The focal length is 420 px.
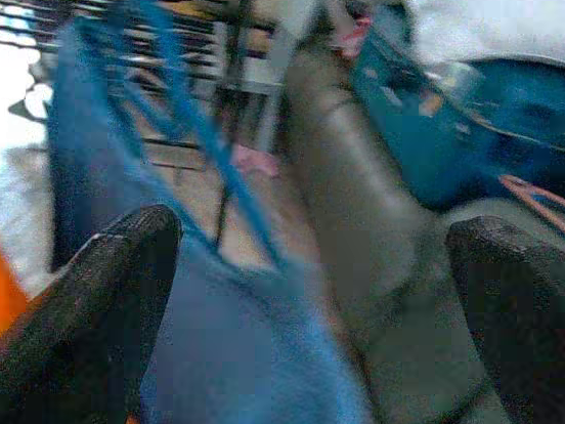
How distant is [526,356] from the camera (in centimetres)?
7.5

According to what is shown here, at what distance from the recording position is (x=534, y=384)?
0.073 metres

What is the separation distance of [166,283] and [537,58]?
68.9cm

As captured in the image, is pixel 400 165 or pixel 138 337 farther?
pixel 400 165

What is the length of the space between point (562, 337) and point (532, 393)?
15mm

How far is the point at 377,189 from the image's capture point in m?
0.853

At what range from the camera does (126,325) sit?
71 mm

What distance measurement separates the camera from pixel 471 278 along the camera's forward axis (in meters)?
0.092

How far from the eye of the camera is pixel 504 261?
7.9 centimetres

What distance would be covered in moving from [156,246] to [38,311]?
2.8cm

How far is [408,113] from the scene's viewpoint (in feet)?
2.740

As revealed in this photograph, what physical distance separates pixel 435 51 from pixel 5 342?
0.650 metres

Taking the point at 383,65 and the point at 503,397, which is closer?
the point at 503,397

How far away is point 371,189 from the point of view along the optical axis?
0.868m

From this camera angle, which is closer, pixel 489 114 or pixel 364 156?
pixel 489 114

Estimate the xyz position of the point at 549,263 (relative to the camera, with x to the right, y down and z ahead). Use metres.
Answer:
(0.046, 0.009, 0.072)

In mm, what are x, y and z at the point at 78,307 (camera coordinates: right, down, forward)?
(-30, 14, 60)

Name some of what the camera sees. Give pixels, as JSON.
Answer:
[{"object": "blue garment", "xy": [199, 358]}]
